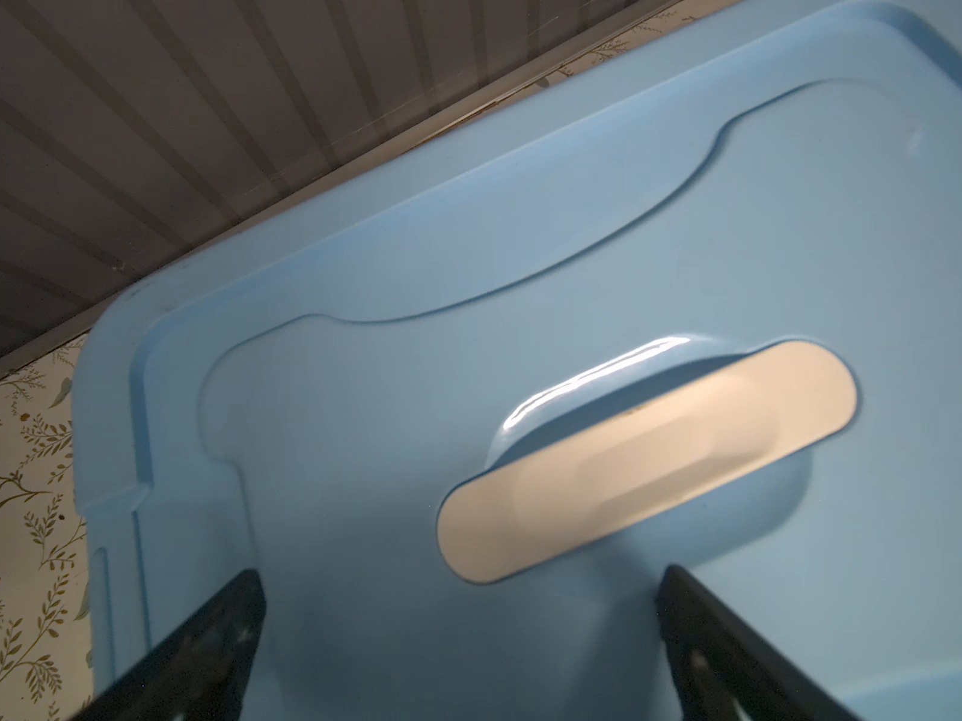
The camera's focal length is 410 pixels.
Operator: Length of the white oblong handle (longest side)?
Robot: Judging from the image, the white oblong handle is about 11.6 centimeters long.
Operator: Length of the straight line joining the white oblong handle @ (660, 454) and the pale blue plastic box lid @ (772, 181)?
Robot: Measured in 3D, the distance from the white oblong handle @ (660, 454) to the pale blue plastic box lid @ (772, 181) is 8.9 centimeters.
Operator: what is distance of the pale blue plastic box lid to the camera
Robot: The depth of the pale blue plastic box lid is 12.5 centimeters.
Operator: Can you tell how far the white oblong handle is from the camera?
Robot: The z-distance from the camera to the white oblong handle is 10.6 centimeters.
